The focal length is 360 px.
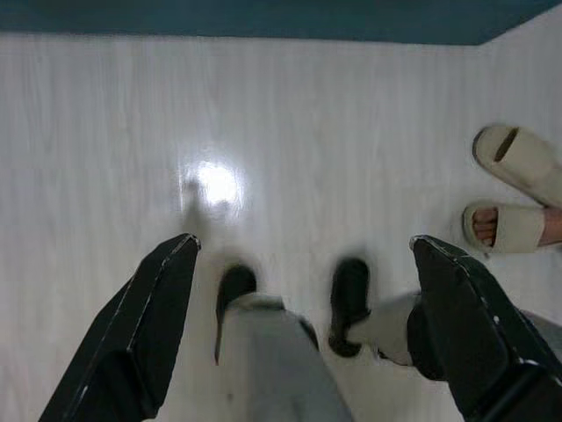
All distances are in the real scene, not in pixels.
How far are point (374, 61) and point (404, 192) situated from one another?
247 millimetres

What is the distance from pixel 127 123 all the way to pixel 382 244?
497 mm

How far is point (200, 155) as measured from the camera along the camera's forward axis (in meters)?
0.611

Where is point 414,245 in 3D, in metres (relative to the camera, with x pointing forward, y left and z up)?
(0.115, -0.040, -0.010)

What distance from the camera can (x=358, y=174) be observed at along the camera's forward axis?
0.666 meters

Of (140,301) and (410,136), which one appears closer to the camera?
(140,301)

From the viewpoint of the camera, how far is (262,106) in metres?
0.625

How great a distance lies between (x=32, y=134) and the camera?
1.834ft

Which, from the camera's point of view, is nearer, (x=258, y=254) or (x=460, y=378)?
(x=460, y=378)

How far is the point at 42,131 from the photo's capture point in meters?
0.561

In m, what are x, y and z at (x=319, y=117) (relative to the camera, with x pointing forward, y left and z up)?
(0.646, -0.054, 0.171)

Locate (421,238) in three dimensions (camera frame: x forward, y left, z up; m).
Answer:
(0.110, -0.040, -0.008)

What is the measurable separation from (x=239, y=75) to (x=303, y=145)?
0.162 metres

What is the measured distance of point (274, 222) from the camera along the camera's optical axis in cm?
64.5

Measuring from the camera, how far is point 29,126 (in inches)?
21.89

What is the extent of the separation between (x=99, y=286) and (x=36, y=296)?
0.095 metres

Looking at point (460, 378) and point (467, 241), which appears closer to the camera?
point (460, 378)

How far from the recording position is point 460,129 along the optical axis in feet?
2.300

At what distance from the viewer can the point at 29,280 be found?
22.51 inches

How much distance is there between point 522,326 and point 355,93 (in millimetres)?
634

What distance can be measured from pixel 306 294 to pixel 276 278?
0.065m
